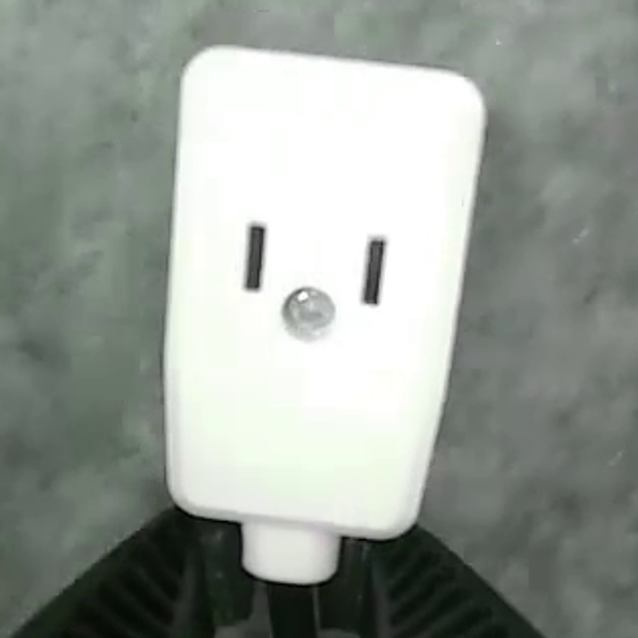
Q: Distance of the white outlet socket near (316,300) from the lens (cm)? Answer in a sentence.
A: The white outlet socket near (316,300) sits 10 centimeters from the camera.
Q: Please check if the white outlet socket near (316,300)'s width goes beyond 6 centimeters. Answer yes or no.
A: No
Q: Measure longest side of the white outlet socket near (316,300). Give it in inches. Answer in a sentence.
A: The physical length of the white outlet socket near (316,300) comes to roughly 2 inches.
